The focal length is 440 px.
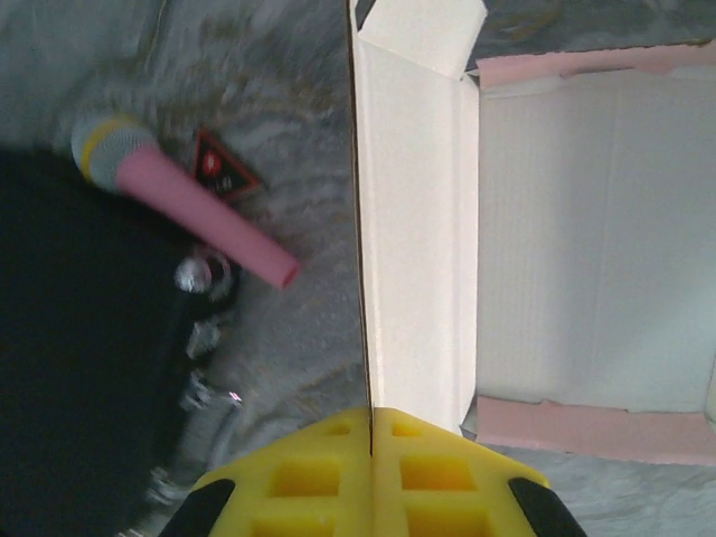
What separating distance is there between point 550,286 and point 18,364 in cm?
36.1

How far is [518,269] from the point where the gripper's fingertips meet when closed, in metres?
0.184

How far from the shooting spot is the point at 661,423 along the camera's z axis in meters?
0.251

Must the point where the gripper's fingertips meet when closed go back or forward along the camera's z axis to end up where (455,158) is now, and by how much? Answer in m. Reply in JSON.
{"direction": "forward", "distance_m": 0.108}

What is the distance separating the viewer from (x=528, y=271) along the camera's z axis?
0.250 meters

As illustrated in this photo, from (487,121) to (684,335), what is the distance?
0.526 ft

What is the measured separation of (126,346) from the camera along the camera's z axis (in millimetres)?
277

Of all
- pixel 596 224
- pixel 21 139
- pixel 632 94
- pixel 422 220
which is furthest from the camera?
pixel 21 139

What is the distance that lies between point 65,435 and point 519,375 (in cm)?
31.3

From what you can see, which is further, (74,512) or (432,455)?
(74,512)

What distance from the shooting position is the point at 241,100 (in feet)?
0.984

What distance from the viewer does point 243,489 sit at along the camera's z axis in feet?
0.200

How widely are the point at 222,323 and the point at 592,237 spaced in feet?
0.776

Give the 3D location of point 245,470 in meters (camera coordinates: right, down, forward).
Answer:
(-0.018, 0.030, 0.066)

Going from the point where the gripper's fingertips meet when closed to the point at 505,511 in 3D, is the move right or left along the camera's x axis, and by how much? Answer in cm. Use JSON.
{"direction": "right", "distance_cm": 1.7}

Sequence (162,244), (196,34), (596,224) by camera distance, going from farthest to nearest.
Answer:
(196,34) → (162,244) → (596,224)

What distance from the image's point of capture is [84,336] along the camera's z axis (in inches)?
11.23

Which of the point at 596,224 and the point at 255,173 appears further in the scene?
the point at 255,173

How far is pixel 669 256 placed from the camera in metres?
0.231

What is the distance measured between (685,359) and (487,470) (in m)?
0.242

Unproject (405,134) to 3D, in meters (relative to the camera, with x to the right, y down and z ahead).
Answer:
(0.014, -0.045, 0.146)

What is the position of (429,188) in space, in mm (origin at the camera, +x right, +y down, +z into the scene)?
(25, -31, 168)

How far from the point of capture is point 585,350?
0.254 meters

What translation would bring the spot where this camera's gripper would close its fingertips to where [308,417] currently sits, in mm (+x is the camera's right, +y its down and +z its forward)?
(-42, 76, 233)

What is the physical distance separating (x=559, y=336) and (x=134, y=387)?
0.874 ft

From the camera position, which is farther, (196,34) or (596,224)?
(196,34)

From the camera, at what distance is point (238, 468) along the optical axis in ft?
0.219
